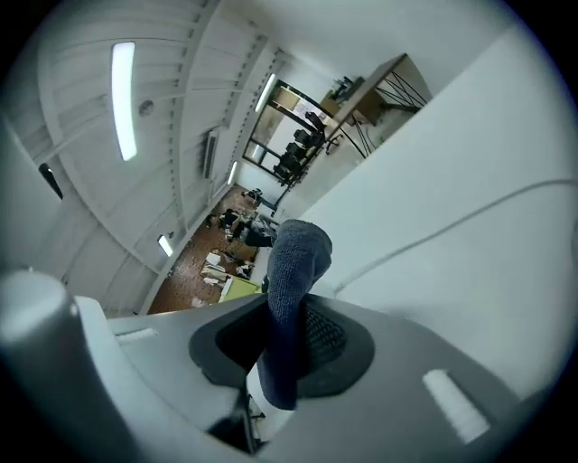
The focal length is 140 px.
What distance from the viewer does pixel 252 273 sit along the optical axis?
4.215 meters

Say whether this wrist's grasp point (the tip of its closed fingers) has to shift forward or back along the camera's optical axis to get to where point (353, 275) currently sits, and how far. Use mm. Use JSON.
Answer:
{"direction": "forward", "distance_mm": 96}

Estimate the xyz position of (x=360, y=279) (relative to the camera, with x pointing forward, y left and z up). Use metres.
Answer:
(0.186, -0.113, -0.080)

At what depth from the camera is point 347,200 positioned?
32.8 centimetres

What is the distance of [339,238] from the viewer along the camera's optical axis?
287 mm

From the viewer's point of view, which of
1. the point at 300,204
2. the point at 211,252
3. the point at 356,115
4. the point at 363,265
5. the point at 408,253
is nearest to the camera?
the point at 408,253

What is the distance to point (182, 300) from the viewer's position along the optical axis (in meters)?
3.297

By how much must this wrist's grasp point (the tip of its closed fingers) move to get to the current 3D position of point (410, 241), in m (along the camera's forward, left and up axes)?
(0.035, -0.167, 0.034)

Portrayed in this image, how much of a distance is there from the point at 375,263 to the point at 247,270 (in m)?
4.753

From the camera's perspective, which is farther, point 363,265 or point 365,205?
point 365,205

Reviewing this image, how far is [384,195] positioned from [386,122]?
2369 mm

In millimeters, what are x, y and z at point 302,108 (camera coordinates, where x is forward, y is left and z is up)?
(3671, -517, 3938)

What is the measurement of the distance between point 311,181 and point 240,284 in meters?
3.028

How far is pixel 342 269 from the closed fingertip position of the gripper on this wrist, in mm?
166

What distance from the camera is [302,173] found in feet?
15.397

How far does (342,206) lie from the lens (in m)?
0.333

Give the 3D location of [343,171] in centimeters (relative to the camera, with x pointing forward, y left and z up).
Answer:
(220.1, -100.0, 98.1)

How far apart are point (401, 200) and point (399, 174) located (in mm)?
62

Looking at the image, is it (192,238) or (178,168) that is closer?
(178,168)

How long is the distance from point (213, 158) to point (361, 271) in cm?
399.3

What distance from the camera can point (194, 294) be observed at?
354.2cm

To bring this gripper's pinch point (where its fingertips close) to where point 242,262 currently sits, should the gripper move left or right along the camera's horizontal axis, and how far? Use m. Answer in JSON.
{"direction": "left", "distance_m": 1.522}

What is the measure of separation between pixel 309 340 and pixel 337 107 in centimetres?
481.7

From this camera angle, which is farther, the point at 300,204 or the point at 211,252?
the point at 211,252

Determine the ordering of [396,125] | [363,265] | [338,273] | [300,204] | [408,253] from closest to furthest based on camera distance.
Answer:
[408,253]
[363,265]
[338,273]
[396,125]
[300,204]

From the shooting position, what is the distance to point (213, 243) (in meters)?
4.508

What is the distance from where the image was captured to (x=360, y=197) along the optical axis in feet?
0.931
